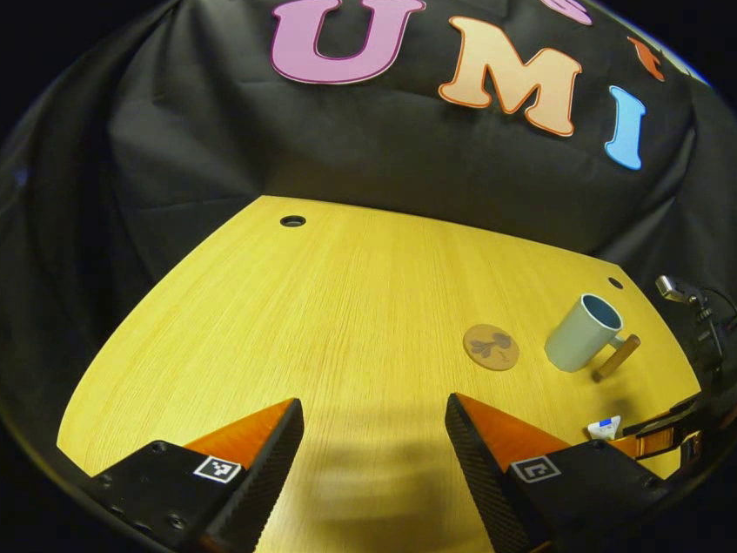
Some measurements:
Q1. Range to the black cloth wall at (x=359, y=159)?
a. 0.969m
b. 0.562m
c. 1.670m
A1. b.

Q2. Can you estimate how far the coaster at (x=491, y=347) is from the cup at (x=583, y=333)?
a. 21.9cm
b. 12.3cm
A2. b.

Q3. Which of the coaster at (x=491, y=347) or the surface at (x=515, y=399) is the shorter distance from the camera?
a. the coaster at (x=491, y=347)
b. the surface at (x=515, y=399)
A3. b.

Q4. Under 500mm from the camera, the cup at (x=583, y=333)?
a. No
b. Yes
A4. b.

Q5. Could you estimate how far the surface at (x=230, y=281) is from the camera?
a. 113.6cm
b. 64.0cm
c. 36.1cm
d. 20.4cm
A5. c.

